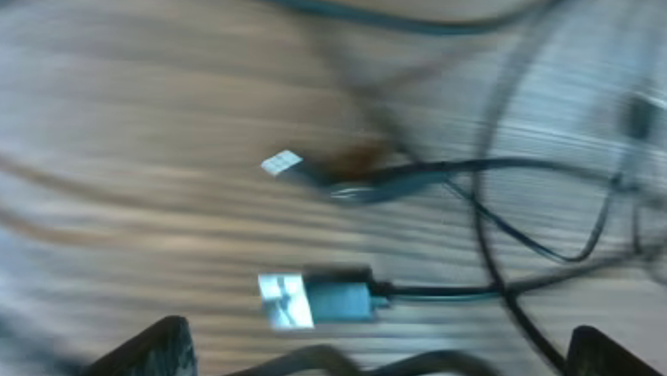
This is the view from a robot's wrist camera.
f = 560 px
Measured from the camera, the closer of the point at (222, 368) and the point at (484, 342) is the point at (222, 368).
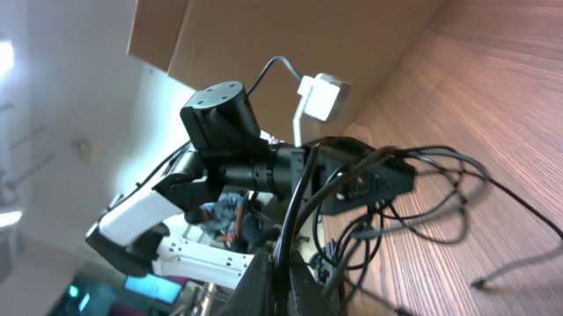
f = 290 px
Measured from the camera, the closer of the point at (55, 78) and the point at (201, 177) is the point at (201, 177).
